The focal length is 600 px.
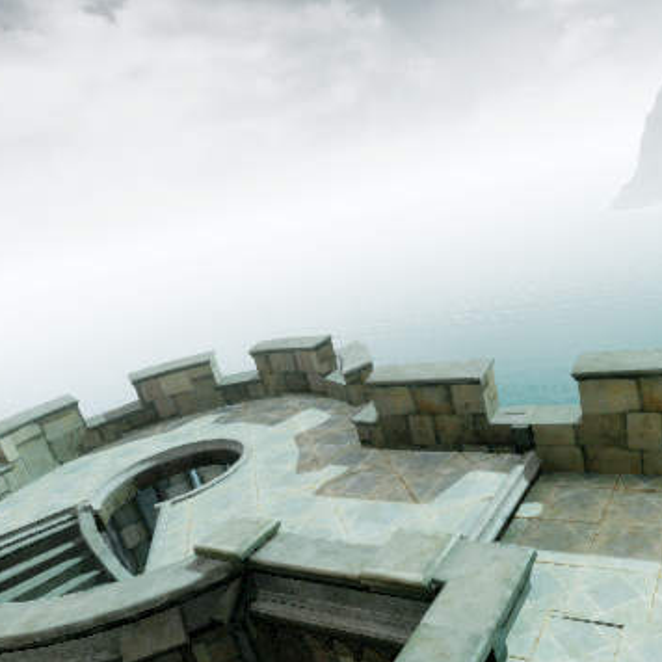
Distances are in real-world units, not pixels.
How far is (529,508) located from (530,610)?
7.57 ft

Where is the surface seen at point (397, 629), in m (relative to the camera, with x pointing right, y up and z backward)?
(0.87, -3.98, -7.36)

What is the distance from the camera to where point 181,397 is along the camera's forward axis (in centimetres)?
1767

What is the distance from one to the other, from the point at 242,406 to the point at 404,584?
11.0m

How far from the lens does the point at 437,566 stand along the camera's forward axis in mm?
6902

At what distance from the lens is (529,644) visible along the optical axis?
596cm

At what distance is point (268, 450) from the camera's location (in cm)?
1320

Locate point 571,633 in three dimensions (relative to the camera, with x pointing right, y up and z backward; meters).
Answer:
(2.68, -3.39, -5.93)

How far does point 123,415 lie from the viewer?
1717 centimetres

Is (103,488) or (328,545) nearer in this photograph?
(328,545)

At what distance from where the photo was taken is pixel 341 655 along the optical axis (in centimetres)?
855

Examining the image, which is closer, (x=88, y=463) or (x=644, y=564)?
(x=644, y=564)

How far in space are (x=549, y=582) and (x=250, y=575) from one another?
4526 millimetres

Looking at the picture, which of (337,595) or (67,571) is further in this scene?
(67,571)

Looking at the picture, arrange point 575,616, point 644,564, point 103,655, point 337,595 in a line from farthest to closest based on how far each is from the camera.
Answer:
point 103,655, point 337,595, point 644,564, point 575,616

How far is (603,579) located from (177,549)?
671cm

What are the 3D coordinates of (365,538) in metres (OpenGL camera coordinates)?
(0.52, -3.12, -8.50)

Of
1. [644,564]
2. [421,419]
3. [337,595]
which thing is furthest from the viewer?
[421,419]

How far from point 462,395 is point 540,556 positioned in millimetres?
3355

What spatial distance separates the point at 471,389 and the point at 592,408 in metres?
2.05

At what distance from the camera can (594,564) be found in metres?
6.88

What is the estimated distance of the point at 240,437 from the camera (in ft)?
47.2

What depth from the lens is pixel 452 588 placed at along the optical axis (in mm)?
6447
